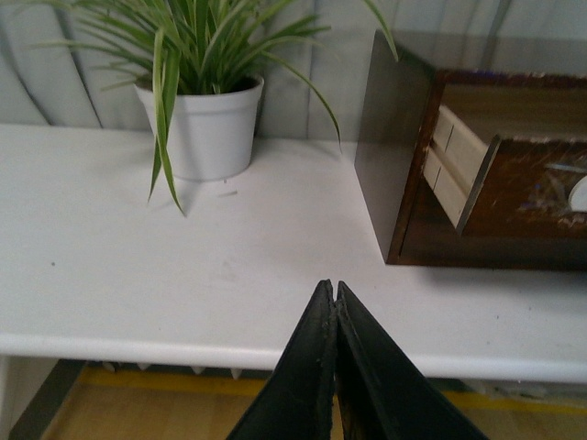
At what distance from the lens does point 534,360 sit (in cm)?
31.7

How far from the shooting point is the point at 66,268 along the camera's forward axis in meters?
0.38

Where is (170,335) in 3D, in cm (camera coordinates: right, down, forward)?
(-10.8, 9.7, 31.8)

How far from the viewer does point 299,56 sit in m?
0.59

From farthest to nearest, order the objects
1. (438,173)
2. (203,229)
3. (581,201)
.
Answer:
(203,229) → (438,173) → (581,201)

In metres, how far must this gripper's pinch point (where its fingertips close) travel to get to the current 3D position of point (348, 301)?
0.01

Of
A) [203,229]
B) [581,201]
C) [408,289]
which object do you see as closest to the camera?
[581,201]

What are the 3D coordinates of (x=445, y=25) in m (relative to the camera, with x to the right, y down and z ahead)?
(0.234, -0.308, 0.558)

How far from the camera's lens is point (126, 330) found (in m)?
0.32

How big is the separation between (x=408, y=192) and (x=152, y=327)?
268 millimetres

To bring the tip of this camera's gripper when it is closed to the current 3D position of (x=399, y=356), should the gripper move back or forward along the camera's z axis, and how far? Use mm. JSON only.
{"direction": "back", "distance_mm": 31}

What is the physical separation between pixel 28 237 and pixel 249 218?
0.26 metres

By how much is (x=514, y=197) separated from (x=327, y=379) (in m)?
0.23

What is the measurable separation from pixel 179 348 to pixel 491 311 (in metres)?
0.30

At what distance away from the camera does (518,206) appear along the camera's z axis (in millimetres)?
246

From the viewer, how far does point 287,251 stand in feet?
1.39

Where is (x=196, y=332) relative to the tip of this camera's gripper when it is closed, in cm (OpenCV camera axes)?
(-9.6, 7.6, 22.1)

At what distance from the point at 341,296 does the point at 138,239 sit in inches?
15.30

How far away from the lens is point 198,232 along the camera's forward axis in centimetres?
44.6

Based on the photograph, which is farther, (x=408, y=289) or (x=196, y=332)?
(x=408, y=289)

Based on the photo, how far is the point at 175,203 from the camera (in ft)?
1.62

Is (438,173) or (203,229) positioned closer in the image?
(438,173)

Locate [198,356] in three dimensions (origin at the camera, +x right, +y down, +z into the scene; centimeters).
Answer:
(-8.1, 11.1, 31.0)

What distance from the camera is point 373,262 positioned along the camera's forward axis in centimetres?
41.3

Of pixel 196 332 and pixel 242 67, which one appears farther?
pixel 242 67

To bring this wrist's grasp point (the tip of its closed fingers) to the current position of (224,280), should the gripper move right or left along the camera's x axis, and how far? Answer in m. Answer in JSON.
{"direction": "left", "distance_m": 0.082}

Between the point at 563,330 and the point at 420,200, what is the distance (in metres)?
0.18
